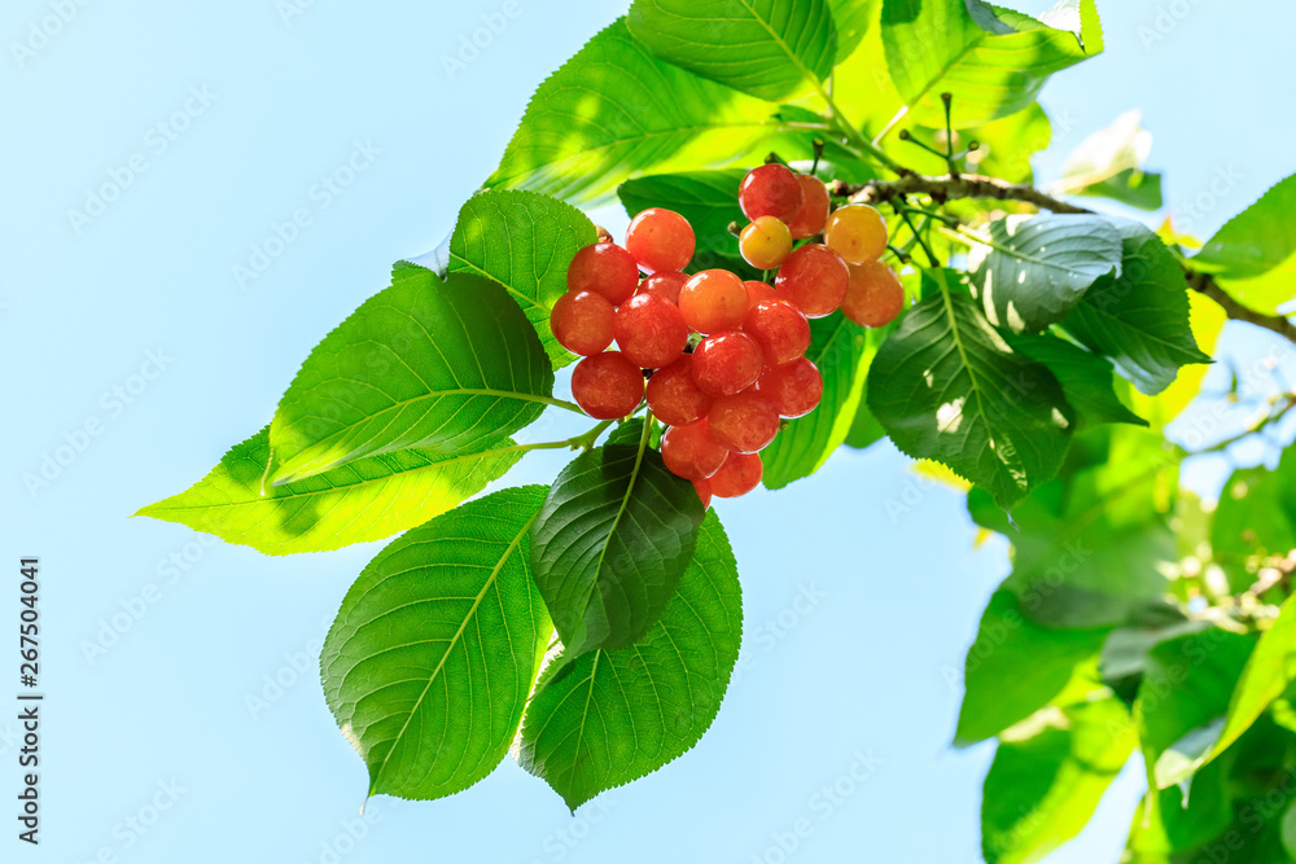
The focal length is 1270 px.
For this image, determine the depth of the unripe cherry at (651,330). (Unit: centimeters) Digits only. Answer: 26.2
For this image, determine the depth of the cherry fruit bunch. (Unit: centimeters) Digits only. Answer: 26.0
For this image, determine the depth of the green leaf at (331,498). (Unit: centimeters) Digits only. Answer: 29.9
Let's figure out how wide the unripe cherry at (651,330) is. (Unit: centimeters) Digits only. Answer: 1.6
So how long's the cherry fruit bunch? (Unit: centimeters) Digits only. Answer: 7.6
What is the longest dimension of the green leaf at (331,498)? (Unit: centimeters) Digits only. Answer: 9.2
